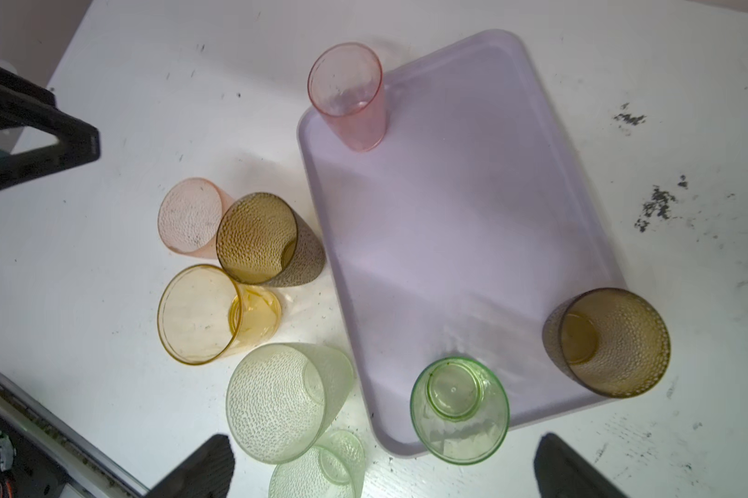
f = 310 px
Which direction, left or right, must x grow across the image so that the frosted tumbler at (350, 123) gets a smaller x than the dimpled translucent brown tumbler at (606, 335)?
Right.

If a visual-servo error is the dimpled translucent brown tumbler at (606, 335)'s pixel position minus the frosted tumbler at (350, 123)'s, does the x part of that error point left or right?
Right.

